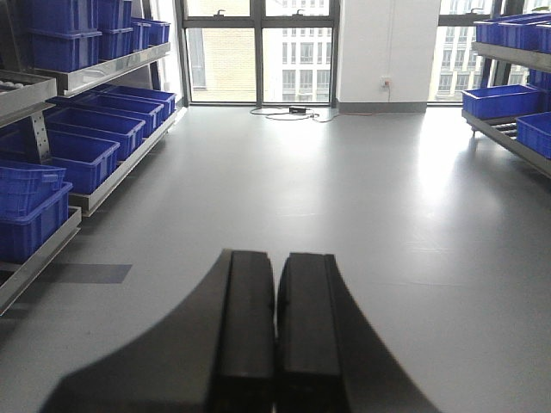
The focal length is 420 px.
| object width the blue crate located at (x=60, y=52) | 15 cm |
